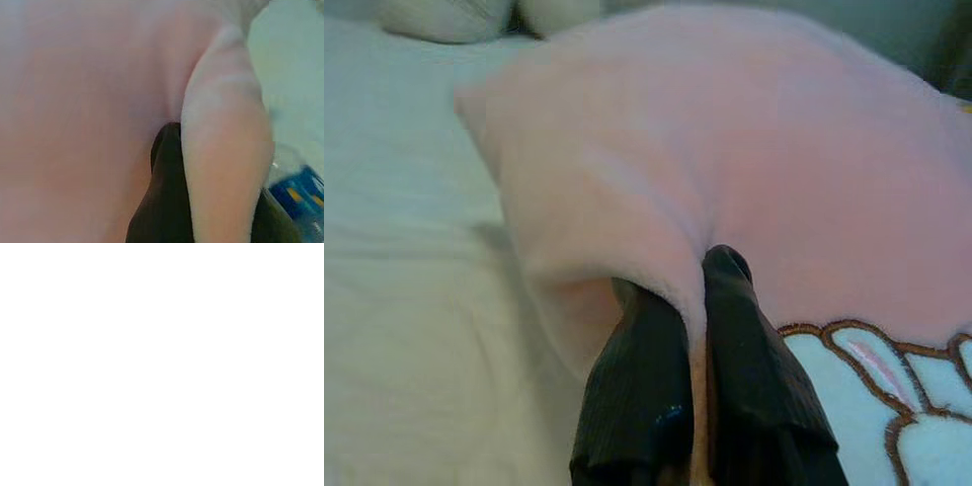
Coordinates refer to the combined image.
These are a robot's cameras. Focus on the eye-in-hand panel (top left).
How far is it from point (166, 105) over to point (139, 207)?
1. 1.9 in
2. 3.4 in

1

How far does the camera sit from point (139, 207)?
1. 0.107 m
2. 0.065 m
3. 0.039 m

2

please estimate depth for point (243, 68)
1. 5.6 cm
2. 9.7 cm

2

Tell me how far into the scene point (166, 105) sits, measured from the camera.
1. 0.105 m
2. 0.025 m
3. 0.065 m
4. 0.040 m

1

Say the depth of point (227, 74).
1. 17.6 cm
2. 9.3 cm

2

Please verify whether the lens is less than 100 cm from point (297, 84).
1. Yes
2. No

1

